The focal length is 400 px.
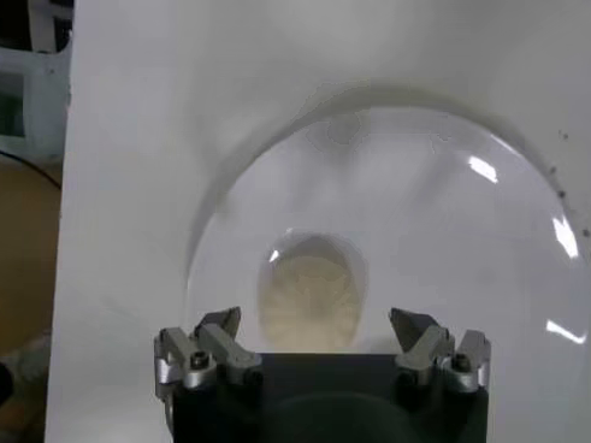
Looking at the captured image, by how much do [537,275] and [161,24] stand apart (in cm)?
36.1

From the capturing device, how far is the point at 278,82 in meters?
0.317

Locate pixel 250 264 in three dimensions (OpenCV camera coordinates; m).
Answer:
(-0.035, 0.033, 0.310)

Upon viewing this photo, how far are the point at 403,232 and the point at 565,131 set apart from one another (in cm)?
16.4

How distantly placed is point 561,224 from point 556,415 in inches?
6.42

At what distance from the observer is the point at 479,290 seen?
32.8 centimetres

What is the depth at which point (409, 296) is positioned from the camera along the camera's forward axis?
326 mm

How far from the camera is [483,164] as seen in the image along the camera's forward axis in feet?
1.018

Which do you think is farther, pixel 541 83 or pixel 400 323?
pixel 541 83

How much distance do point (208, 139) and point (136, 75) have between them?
0.074 m

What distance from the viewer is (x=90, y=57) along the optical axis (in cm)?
30.9

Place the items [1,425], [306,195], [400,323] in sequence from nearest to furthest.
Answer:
[400,323]
[306,195]
[1,425]

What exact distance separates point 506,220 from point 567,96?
0.119 m

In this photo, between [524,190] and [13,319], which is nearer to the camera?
[524,190]

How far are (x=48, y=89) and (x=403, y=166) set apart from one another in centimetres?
78.7

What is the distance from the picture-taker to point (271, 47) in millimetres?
315

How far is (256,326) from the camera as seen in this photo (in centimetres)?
31.6

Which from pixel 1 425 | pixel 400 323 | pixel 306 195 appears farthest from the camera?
pixel 1 425

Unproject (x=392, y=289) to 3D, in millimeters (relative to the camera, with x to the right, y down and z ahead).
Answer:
(80, 56, 325)

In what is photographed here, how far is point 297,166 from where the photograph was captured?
11.87 inches

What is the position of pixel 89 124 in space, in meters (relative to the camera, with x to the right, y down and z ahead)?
(-0.160, -0.075, 0.311)

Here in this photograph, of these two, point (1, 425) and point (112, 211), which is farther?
point (1, 425)

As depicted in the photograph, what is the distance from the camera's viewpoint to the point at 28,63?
2.585 feet
